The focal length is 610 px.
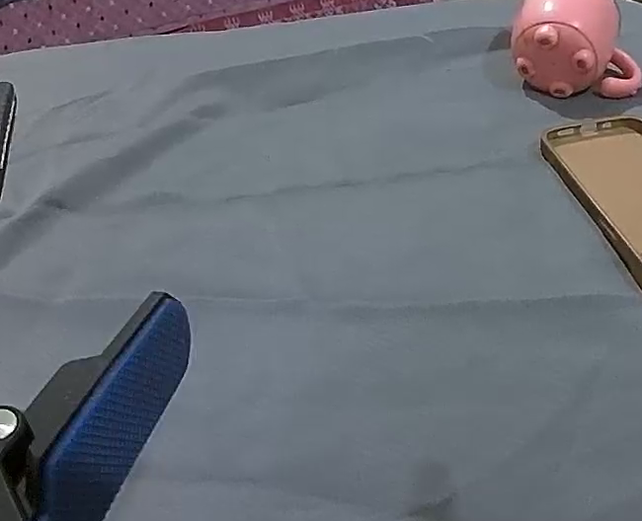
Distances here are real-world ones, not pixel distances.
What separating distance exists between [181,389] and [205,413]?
0.053 ft

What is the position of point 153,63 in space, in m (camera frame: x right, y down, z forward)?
(-0.136, -0.148, 0.453)

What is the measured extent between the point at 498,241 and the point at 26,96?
371 mm

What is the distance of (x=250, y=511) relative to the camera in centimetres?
19.5

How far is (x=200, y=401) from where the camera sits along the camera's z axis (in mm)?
230

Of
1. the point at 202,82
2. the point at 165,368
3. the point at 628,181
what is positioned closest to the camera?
the point at 165,368

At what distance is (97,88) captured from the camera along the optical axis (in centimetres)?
42.8

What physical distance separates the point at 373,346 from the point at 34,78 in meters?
0.377

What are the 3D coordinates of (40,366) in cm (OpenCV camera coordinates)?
(-12.2, 5.1, 24.5)

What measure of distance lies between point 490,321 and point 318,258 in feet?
0.281

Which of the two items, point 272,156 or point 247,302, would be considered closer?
point 247,302

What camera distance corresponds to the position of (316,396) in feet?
0.751

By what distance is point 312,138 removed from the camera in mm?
367

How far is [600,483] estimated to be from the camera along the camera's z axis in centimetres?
18.5

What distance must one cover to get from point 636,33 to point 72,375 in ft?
1.751

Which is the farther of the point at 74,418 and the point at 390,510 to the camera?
the point at 390,510

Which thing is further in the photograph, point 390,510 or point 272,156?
point 272,156

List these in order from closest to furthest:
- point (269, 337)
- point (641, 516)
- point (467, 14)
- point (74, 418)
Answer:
point (74, 418) → point (641, 516) → point (269, 337) → point (467, 14)

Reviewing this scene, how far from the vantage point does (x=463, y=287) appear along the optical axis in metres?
0.263

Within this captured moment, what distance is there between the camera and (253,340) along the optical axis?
0.252m

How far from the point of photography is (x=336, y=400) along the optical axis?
226mm

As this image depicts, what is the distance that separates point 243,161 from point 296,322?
13.1 centimetres

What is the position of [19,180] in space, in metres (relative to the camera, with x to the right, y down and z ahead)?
(-0.193, -0.040, 0.353)
